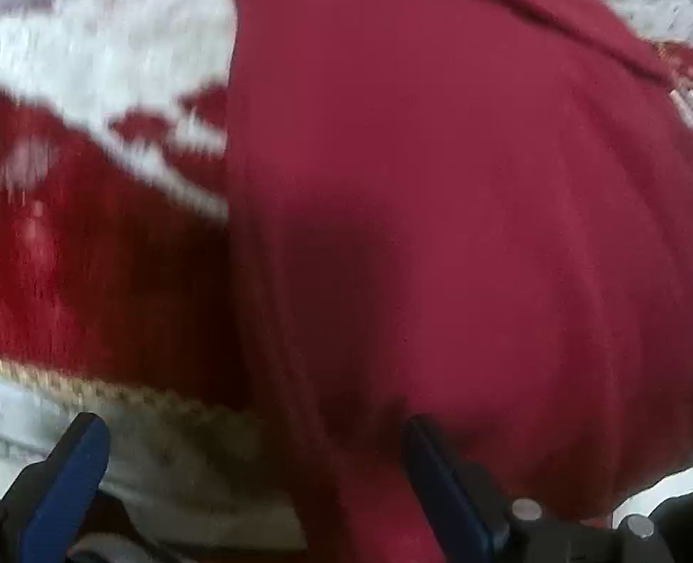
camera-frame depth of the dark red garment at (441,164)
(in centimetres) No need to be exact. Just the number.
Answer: 15
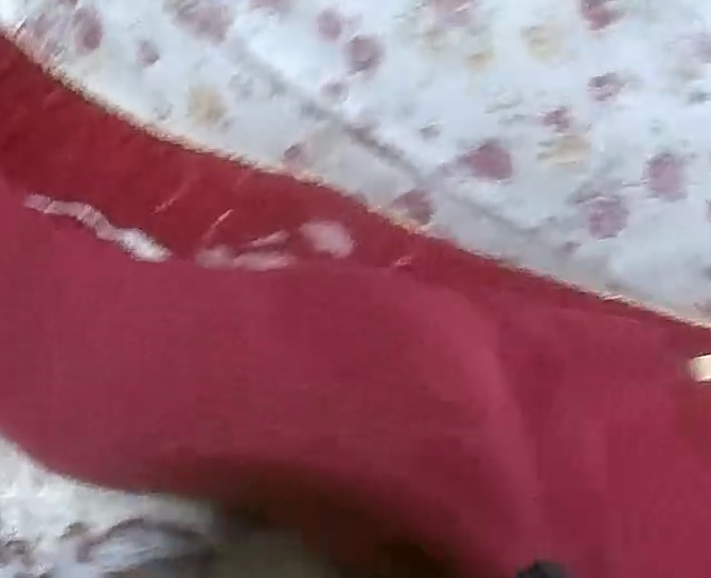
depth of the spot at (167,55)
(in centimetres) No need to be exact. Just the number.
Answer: 40
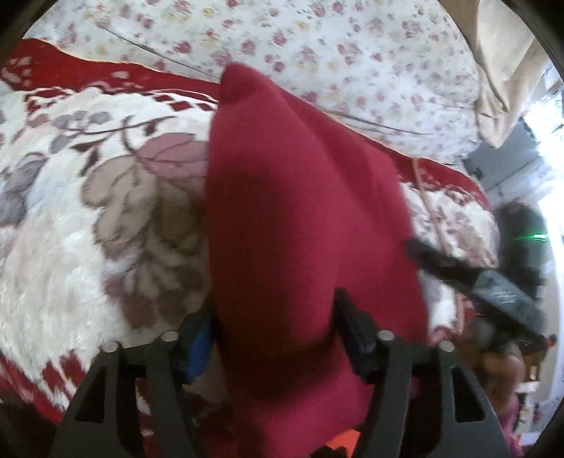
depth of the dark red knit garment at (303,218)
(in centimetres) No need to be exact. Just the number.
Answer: 10
